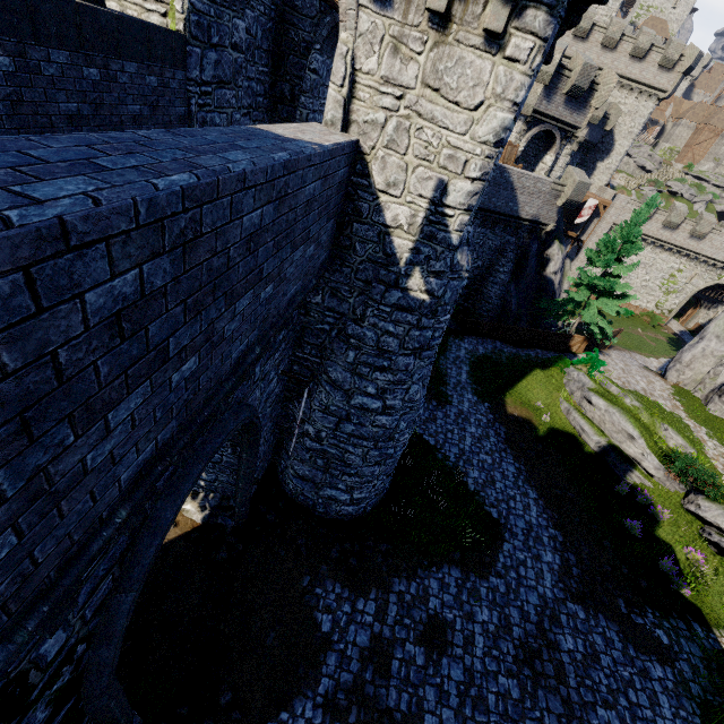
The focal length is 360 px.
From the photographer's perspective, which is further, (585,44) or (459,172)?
(585,44)

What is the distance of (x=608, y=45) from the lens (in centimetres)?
3575

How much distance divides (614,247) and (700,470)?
14362mm

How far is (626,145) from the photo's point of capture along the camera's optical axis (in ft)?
132

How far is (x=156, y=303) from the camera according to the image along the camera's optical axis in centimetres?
264

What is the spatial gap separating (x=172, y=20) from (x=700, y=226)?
4937 centimetres

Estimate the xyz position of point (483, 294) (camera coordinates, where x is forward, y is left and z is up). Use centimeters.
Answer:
(2794, -939, 519)

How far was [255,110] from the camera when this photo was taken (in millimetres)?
13188

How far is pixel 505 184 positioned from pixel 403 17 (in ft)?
63.1

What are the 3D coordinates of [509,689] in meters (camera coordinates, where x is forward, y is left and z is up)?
(10.09, -4.11, -9.12)

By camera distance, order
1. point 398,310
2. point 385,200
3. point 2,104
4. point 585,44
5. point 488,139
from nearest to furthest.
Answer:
1. point 2,104
2. point 488,139
3. point 385,200
4. point 398,310
5. point 585,44

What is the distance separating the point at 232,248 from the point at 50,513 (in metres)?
2.49

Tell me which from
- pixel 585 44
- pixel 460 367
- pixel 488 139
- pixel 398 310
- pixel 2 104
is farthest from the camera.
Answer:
pixel 585 44

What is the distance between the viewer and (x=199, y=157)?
2.99m

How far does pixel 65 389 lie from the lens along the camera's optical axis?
208 centimetres

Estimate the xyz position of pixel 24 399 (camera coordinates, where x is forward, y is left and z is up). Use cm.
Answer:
(184, 172, -19)

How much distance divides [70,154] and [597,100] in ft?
110

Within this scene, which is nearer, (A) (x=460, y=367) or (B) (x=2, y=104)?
(B) (x=2, y=104)

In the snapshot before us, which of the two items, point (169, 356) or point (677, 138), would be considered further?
point (677, 138)

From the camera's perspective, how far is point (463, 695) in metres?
9.74

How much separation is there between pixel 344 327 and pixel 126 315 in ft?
24.8

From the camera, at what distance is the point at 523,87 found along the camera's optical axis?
645cm

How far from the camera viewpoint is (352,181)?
777 cm
